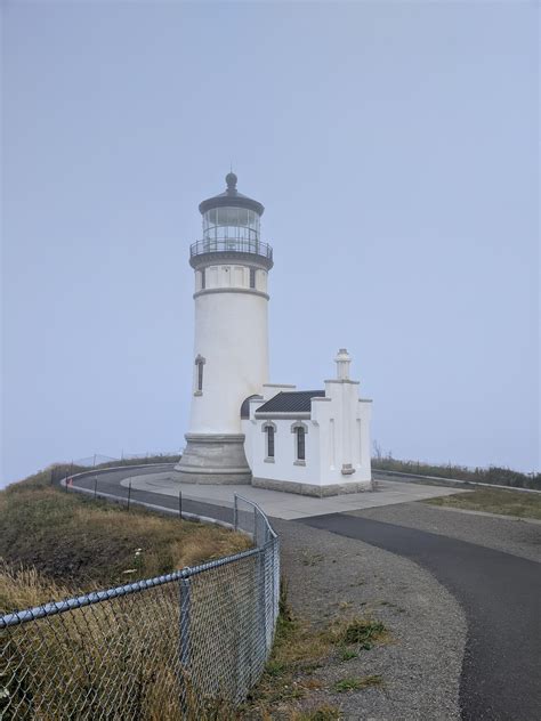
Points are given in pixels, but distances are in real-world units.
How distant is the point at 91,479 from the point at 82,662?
2555cm

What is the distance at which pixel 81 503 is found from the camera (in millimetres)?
21531

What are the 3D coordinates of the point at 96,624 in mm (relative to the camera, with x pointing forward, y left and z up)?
(4750, 1492, -2265)

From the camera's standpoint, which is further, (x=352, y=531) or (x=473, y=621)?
(x=352, y=531)

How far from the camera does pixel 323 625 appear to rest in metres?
7.86

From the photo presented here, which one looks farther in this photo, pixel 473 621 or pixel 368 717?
pixel 473 621

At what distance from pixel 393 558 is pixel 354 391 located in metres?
12.8

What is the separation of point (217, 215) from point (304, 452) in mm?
13226

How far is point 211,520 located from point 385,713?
39.3 feet

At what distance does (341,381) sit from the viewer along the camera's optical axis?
23.7m

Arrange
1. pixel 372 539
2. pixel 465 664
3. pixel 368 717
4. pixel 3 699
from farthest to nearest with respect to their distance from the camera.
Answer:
1. pixel 372 539
2. pixel 465 664
3. pixel 368 717
4. pixel 3 699

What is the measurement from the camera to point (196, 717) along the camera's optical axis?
4.32 metres

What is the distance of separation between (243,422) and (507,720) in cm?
2282

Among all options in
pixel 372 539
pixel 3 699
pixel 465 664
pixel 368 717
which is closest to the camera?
pixel 3 699

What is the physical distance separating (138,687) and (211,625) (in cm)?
169

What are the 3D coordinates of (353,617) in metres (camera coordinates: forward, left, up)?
(7.92, -1.18, -3.68)

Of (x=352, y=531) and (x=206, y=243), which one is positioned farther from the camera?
(x=206, y=243)

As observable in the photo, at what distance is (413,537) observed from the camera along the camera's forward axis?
13906 millimetres

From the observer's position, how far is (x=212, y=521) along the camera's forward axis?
1645 cm

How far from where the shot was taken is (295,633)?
7.67m

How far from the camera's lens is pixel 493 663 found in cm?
614

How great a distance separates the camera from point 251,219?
28906 mm

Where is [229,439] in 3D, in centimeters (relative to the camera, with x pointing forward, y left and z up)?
(2725, 199, -390)
